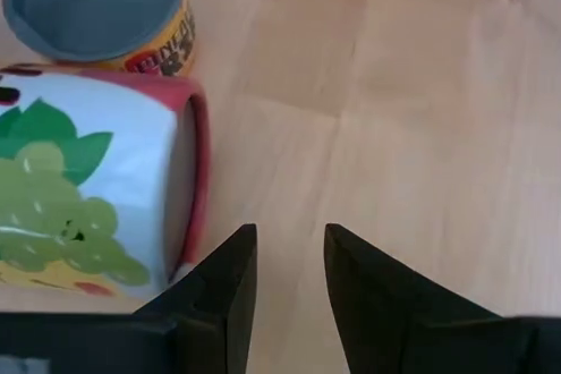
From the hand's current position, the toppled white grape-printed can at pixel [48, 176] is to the left.
